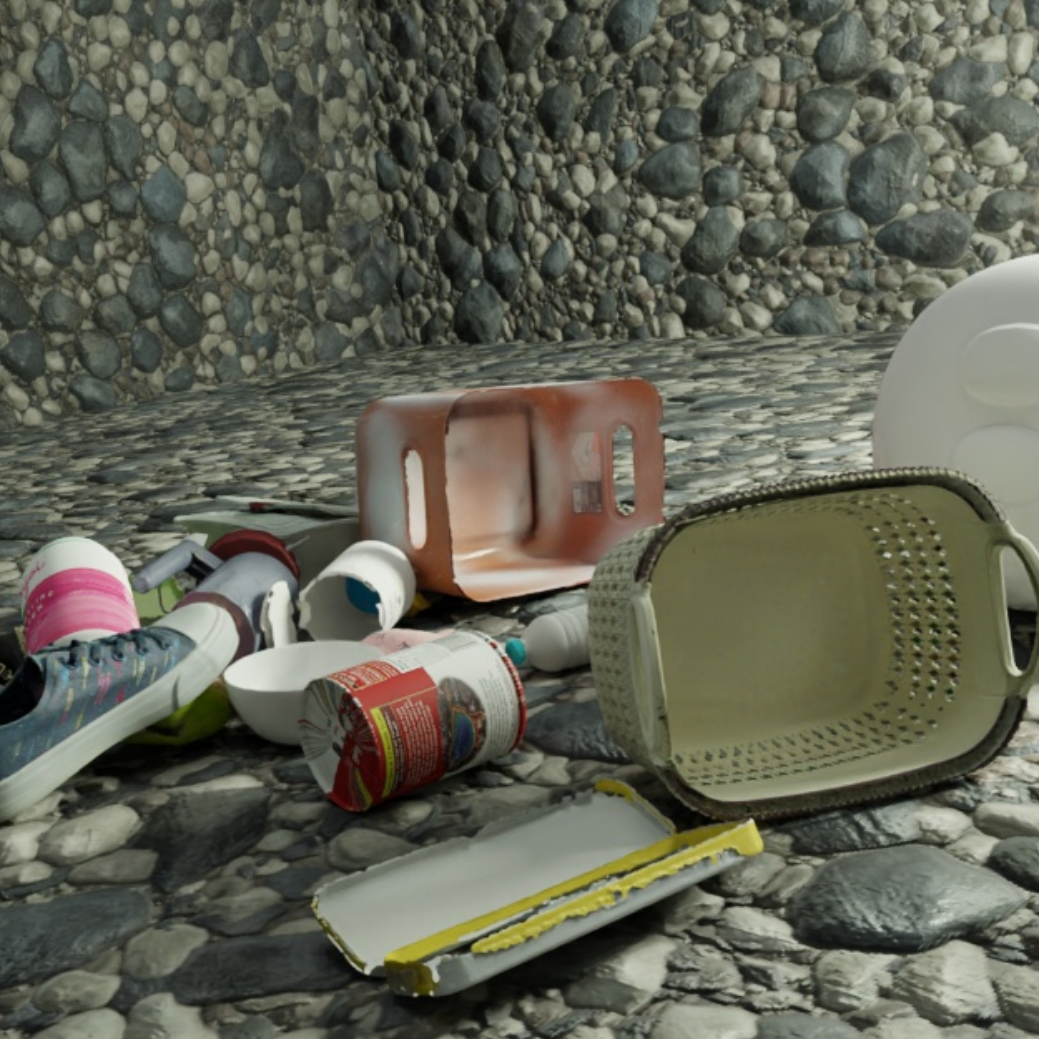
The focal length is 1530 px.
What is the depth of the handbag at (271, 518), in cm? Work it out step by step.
Edges: (173, 521), (358, 538)
Actual size ≈ 18.0 cm
Size in the image = √((358 − 173)² + (538 − 521)²) = 186 px
Depth = focal length × actual size ÷ size in the image = 1530 × 18.0 ÷ 186 = 148.1 cm
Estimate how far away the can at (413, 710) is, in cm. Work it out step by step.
Edges: (305, 758), (519, 675)
Actual size ≈ 14.4 cm
Size in the image = √((519 − 305)² + (758 − 675)²) = 230 px
Depth = focal length × actual size ÷ size in the image = 1530 × 14.4 ÷ 230 = 95.8 cm
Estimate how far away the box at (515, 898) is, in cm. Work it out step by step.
Edges: (355, 969), (753, 821)
Actual size ≈ 21.3 cm
Size in the image = √((753 − 355)² + (969 − 821)²) = 425 px
Depth = focal length × actual size ÷ size in the image = 1530 × 21.3 ÷ 425 = 76.7 cm
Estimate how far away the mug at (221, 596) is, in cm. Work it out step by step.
Edges: (133, 587), (299, 587)
Actual size ≈ 13.8 cm
Size in the image = 299 − 133 = 166 px
Depth = focal length × actual size ÷ size in the image = 1530 × 13.8 ÷ 166 = 127.2 cm
